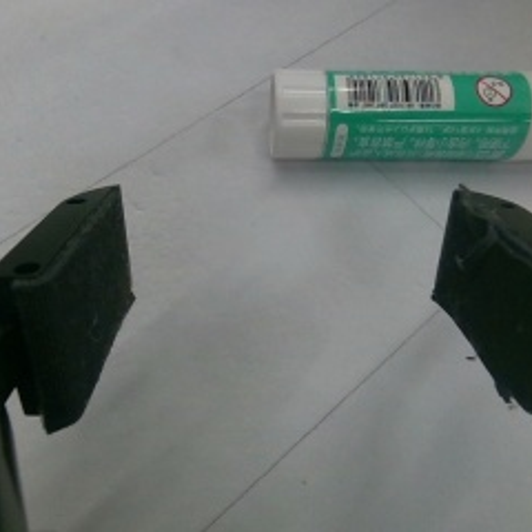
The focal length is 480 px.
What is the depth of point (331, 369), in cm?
12.5
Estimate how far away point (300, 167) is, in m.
0.149
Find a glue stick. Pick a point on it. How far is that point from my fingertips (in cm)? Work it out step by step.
Where the fingertips would meet: at (274, 245), depth ~ 10.8 cm
Glue stick: at (384, 116), depth ~ 13.0 cm
Ahead = object depth - fingertip depth = 13.0 - 10.8 = 2.2 cm
Right of the fingertips ~ 3.1 cm
Down from the fingertips ~ -3.6 cm
Distance = sqrt(ahead**2 + right**2 + down**2) = sqrt(2.2**2 + 3.1**2 + (-3.6)**2) = 5.2 cm
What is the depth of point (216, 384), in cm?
12.2
